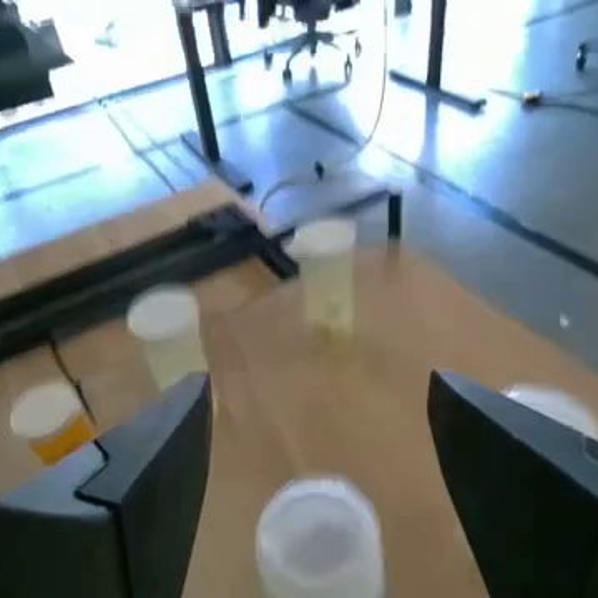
From the end effector fingertips to the white-capped bottle at pixel <316, 532> it is five centimetres.
